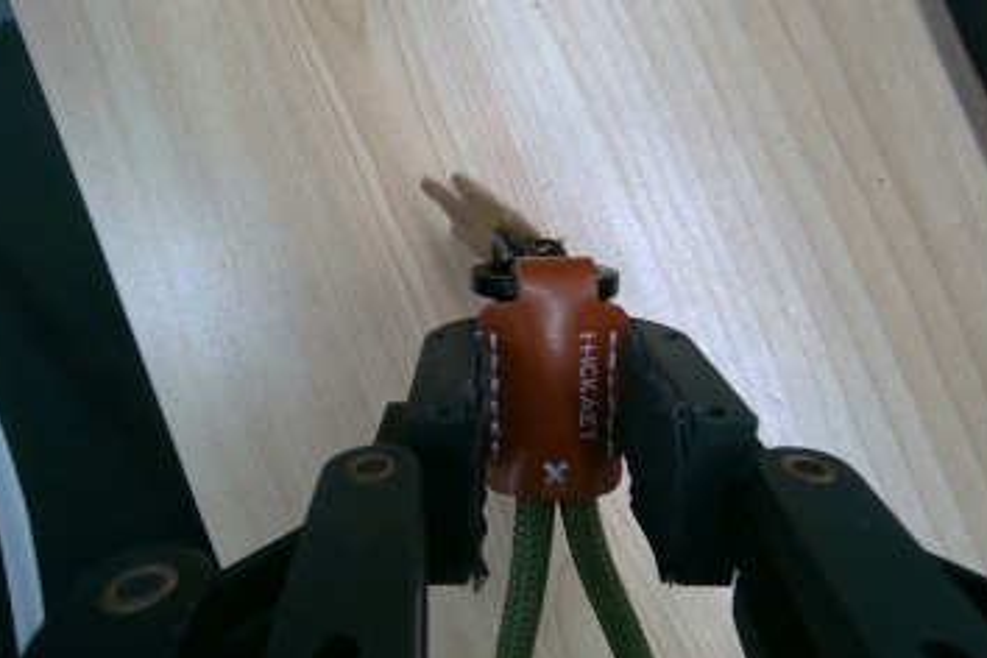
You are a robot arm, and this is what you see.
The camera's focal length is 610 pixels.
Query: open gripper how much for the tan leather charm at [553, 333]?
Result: 18 millimeters.
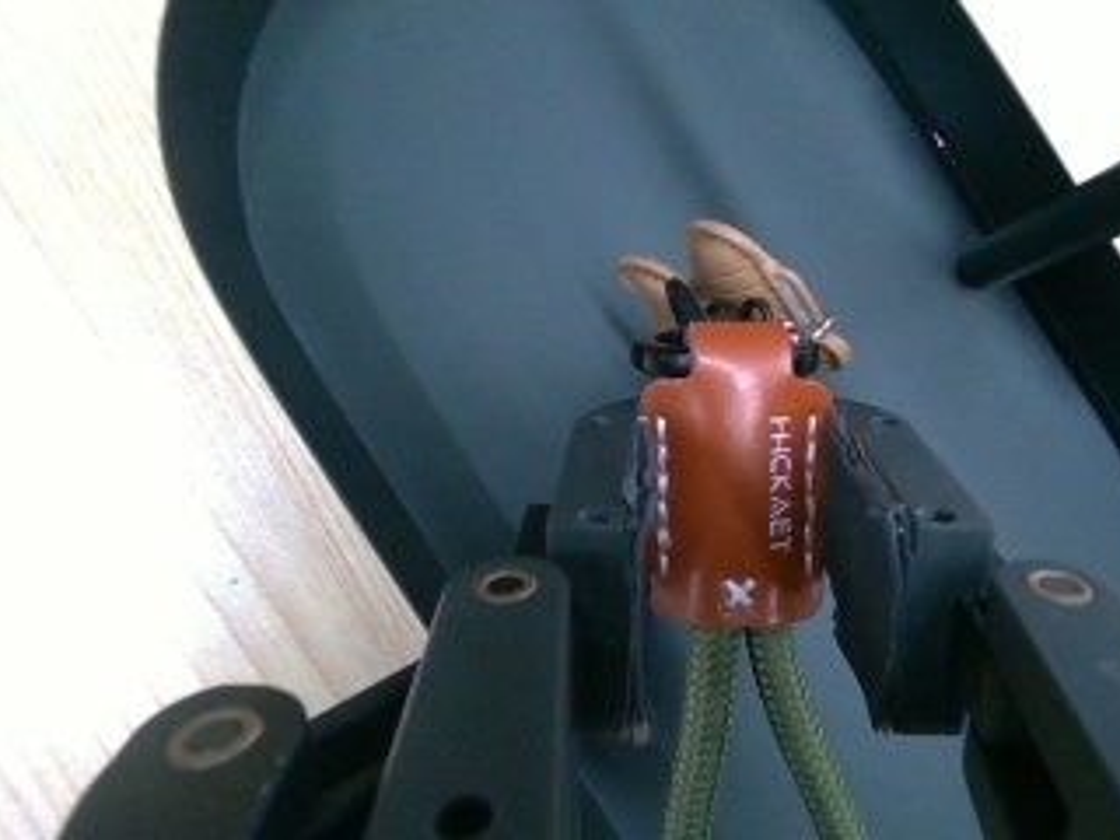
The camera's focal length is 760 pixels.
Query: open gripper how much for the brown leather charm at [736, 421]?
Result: 20 millimeters.
